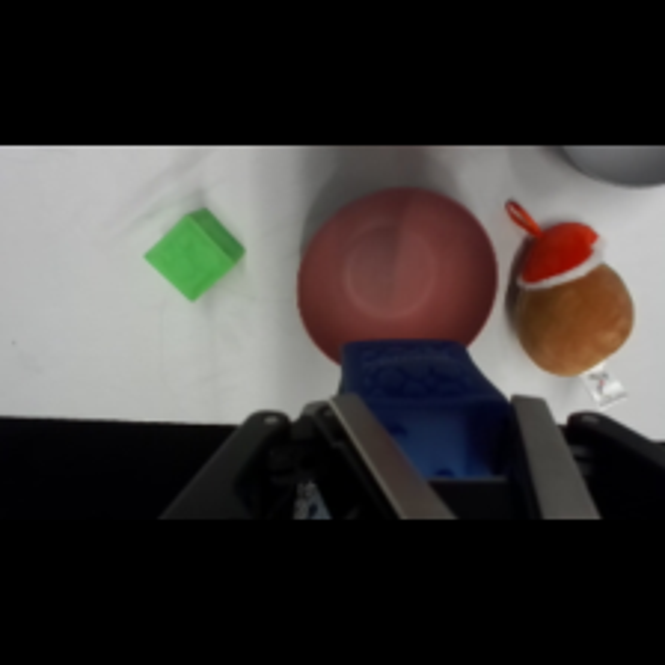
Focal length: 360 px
Any idea how wide the green block at (197, 253) is? (in inches)
2.5

Tell me the distance from the viewpoint to the pink bowl at (396, 265). (in inches)
14.2

